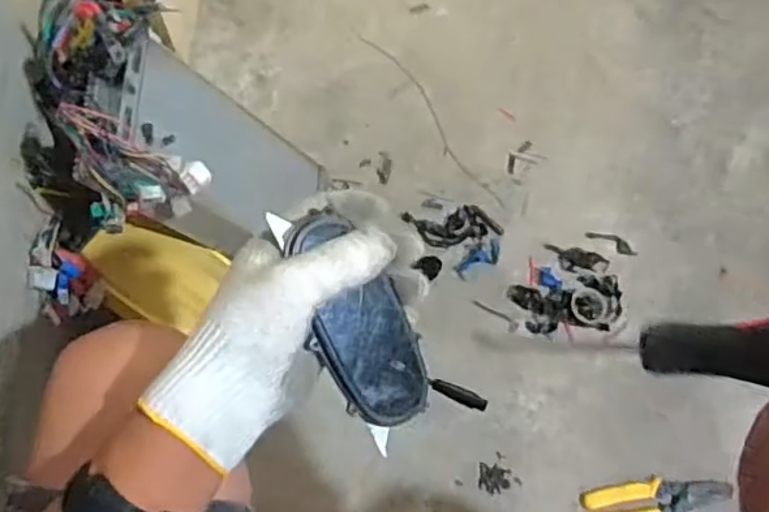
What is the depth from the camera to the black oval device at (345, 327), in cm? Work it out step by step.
Edge pixels: (298, 217), (385, 454)
Actual size across the line of sight ≈ 14.4 cm
Size in the image = √((385 - 298)² + (454 - 217)²) = 252 px
Focal length ≈ 750 px
Depth = focal length · actual size / size in the image = 750 · 14.4 / 252 = 42.9 cm
